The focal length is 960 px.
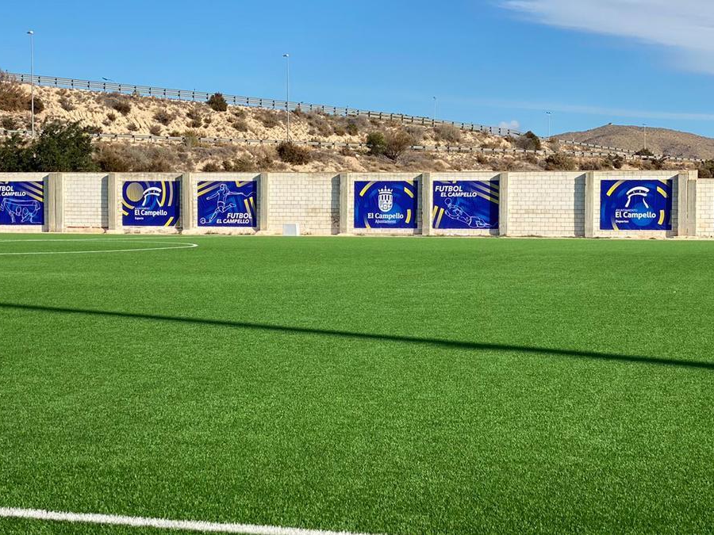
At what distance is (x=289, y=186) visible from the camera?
45953 mm

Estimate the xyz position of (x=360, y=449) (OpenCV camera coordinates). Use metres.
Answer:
(0.02, 1.04, 5.43)

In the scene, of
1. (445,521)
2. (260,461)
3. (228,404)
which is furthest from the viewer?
(228,404)

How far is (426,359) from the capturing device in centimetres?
853

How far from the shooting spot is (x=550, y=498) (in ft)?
15.0

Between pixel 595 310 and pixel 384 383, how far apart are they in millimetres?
5607

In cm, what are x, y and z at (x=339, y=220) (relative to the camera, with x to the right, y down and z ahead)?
(-81, -222, 4550)

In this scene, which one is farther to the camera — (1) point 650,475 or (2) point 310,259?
(2) point 310,259

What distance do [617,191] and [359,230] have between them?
1188 cm

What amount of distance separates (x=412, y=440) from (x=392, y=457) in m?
0.42

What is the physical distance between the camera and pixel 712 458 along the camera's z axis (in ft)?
17.3

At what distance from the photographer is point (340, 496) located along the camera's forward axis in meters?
4.61

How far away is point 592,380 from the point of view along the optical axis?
753 centimetres

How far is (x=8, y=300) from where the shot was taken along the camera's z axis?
13.3 metres

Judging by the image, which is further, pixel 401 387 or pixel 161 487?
pixel 401 387

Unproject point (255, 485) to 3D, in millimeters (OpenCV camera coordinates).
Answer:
(-507, 1094, 4798)

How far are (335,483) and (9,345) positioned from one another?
18.2 feet

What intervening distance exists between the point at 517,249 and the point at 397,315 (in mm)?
18515

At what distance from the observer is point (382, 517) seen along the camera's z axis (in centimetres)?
434

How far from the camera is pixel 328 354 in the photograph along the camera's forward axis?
8.72m

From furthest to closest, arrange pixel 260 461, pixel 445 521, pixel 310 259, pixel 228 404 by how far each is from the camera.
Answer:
pixel 310 259 > pixel 228 404 > pixel 260 461 > pixel 445 521

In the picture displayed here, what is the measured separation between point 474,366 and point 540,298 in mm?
5850

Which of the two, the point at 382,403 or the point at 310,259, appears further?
the point at 310,259
